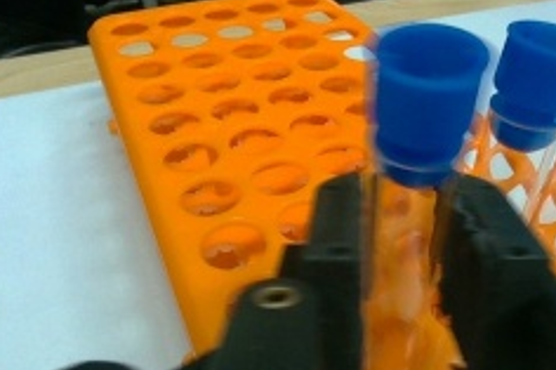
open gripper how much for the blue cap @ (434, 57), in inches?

0.4 inches

